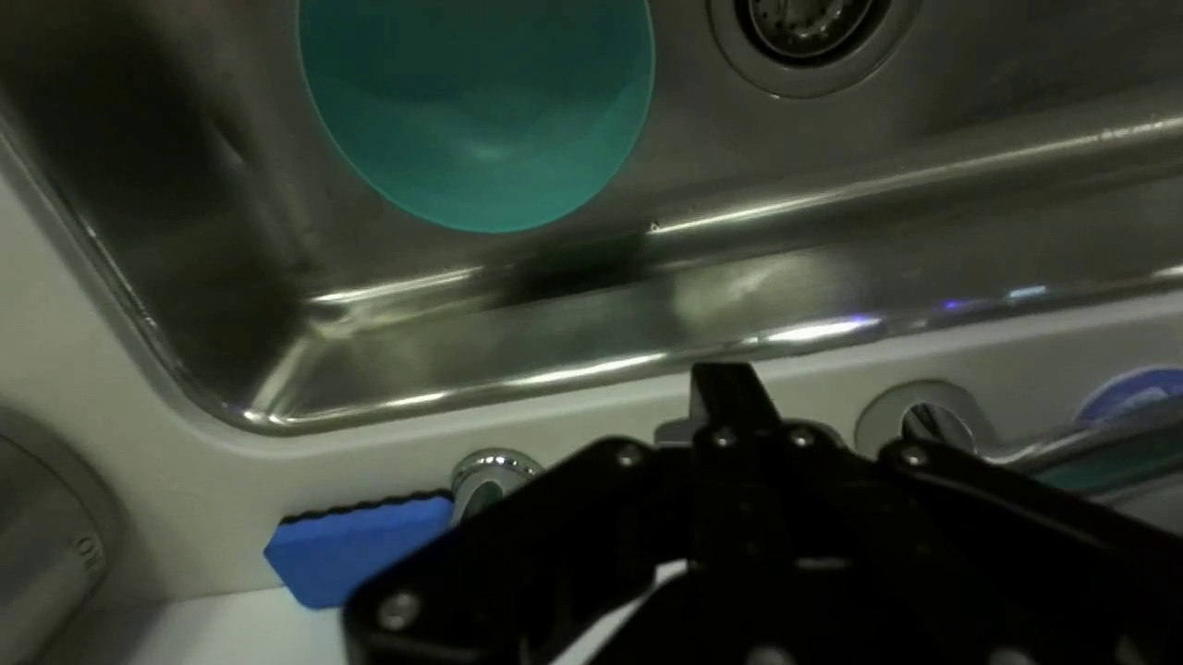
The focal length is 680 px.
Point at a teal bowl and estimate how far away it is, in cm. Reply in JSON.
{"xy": [482, 95], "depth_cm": 39.5}
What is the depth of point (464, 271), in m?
0.433
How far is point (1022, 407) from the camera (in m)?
0.323
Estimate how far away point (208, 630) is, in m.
0.401
